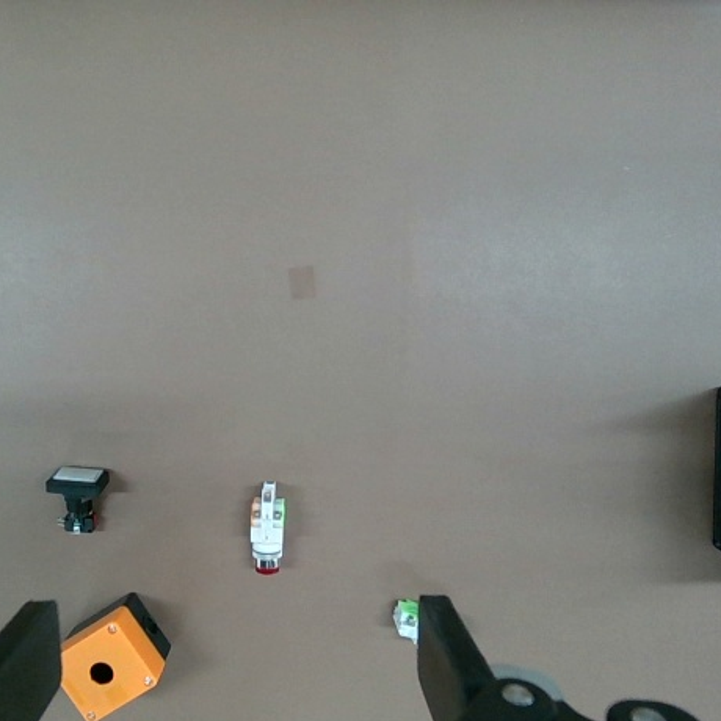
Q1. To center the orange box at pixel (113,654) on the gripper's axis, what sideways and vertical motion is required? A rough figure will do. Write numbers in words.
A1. One hundred thirty-nine millimetres left and two hundred eleven millimetres down.

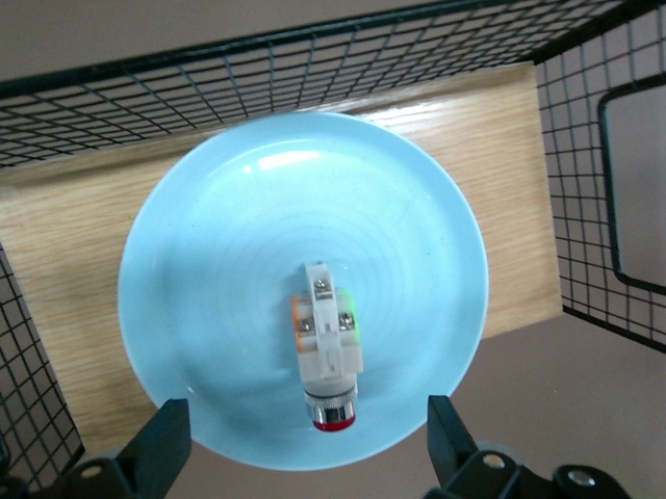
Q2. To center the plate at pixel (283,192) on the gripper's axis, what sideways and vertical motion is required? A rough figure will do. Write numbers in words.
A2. Seventeen millimetres left and ninety millimetres up.

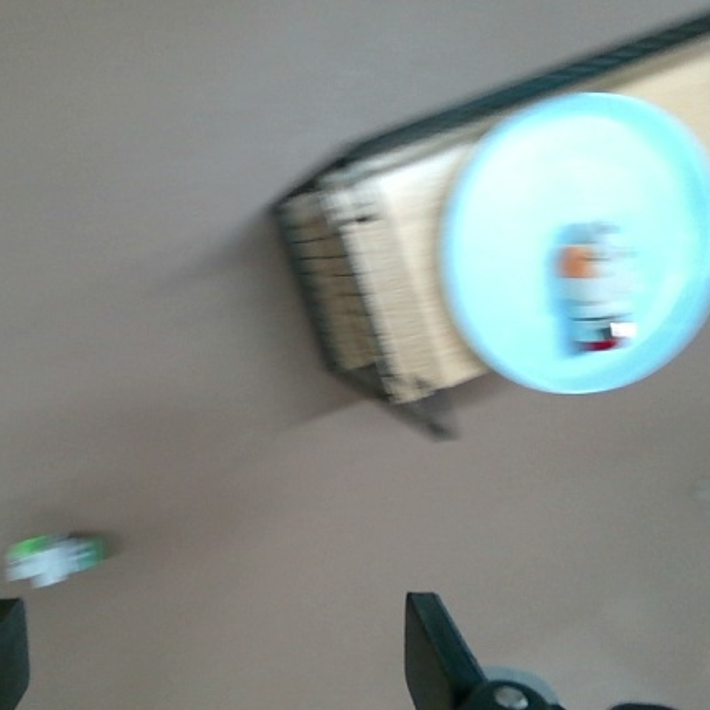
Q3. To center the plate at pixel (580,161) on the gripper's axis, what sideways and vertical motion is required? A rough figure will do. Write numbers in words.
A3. Two hundred thirteen millimetres right and one hundred seventy-two millimetres up.

